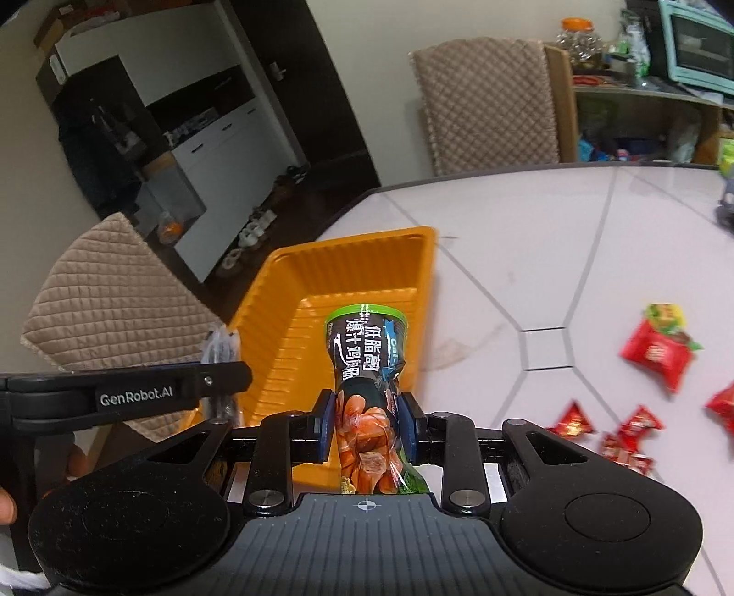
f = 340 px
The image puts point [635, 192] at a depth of 0.4 m.
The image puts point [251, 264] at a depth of 2.2 m.
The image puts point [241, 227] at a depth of 2.4 m.
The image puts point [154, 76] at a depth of 1.5 m.
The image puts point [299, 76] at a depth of 2.4 m.
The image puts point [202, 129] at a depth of 2.0 m.
